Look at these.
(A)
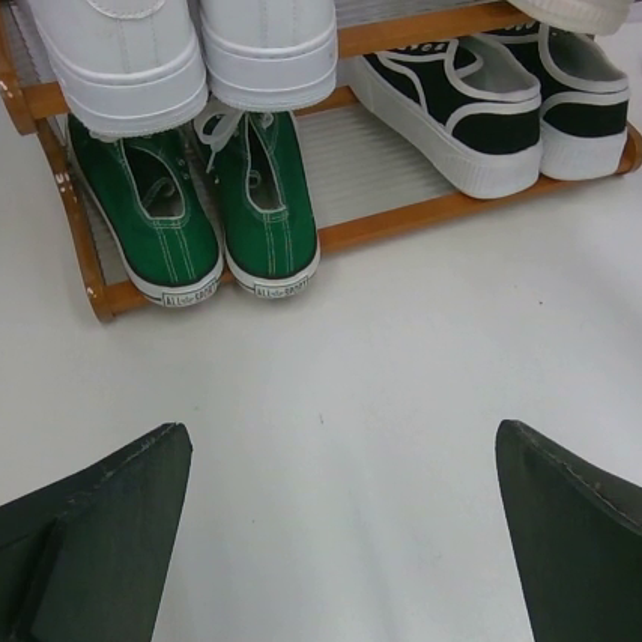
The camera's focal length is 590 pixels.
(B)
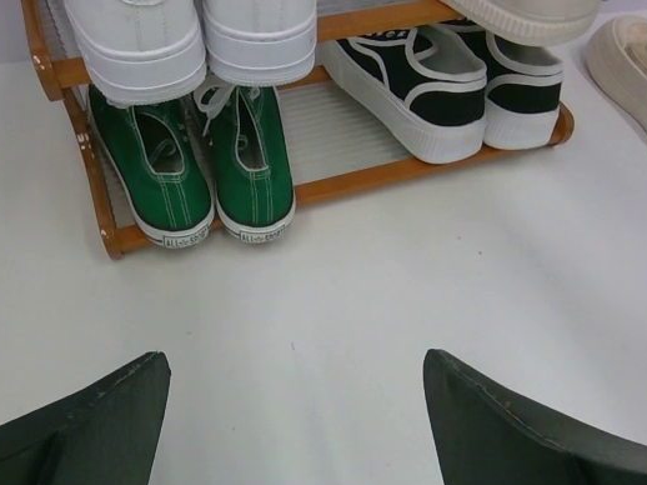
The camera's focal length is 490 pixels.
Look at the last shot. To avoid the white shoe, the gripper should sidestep left.
